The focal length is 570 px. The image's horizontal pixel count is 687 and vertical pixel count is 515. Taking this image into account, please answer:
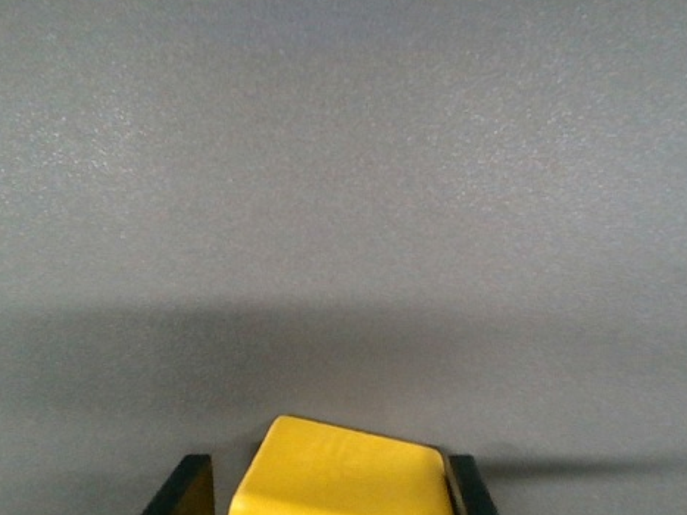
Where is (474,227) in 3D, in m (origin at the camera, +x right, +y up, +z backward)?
(0.037, 0.008, -0.160)

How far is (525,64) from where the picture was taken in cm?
15.7

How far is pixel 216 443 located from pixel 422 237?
87 millimetres

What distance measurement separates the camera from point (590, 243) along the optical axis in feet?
0.520

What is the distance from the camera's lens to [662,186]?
6.15 inches

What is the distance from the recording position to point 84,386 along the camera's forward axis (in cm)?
17.0

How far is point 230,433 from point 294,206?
7.0 centimetres

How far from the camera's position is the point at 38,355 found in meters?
0.170

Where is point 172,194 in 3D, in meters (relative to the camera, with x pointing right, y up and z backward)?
(-0.049, 0.018, -0.165)

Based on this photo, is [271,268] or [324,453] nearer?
[324,453]

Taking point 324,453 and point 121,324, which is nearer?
point 324,453

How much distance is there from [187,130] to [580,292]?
12.0cm

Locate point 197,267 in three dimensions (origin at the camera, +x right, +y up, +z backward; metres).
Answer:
(-0.042, -0.003, -0.166)

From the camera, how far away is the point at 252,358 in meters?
0.166

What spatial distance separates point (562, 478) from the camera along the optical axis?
163 mm

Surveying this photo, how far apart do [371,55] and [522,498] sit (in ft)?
0.443

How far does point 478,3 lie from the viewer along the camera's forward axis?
0.513ft

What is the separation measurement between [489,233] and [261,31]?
0.084 metres

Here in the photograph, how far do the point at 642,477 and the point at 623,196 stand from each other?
0.082 m

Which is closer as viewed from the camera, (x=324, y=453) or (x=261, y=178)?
(x=324, y=453)

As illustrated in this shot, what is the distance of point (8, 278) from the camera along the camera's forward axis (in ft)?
0.556
